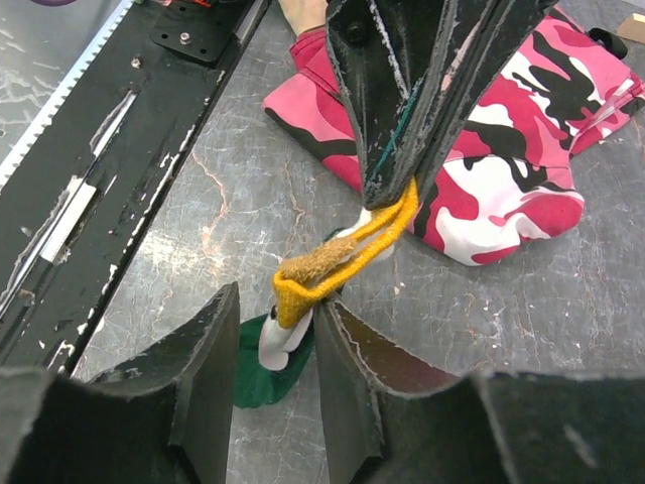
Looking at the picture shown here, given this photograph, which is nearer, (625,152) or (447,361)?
(447,361)

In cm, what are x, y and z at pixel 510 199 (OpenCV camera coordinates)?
(16.2, -3.7, 39.4)

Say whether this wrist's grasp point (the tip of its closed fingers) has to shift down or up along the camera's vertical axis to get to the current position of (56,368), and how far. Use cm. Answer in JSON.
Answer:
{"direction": "down", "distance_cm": 7.3}

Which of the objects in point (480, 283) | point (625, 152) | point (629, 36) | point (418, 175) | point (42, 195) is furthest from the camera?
point (629, 36)

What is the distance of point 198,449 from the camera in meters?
0.071

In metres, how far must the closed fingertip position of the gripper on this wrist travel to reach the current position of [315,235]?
0.226

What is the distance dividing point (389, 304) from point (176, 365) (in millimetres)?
300

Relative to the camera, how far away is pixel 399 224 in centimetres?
14.6

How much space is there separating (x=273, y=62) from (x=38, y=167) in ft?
0.783

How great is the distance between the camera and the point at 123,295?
32.1 centimetres

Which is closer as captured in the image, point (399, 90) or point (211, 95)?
point (399, 90)

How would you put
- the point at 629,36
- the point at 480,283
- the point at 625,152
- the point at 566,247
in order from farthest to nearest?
the point at 629,36
the point at 625,152
the point at 566,247
the point at 480,283

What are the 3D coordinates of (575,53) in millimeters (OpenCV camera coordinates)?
(246, -184, 449)

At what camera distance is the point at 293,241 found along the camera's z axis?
14.47 inches

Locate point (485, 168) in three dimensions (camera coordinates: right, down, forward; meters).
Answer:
(0.141, -0.064, 0.395)

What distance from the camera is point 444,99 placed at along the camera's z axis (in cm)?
13.8

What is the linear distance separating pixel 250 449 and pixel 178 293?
0.412ft

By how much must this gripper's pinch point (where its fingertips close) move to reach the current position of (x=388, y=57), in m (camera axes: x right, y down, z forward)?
(0.040, -0.085, 0.014)

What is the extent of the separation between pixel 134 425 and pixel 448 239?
344 mm

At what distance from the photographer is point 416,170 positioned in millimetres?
145

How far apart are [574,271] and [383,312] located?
0.619 ft

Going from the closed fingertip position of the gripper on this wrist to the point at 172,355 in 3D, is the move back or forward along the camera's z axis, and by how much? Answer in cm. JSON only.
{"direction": "back", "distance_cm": 6.5}

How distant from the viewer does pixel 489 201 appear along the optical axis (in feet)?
1.250

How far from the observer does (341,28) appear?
16.9 cm

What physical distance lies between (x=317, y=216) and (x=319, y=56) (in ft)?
0.485

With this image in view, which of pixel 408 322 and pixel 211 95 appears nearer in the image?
pixel 408 322

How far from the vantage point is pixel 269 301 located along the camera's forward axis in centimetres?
34.5
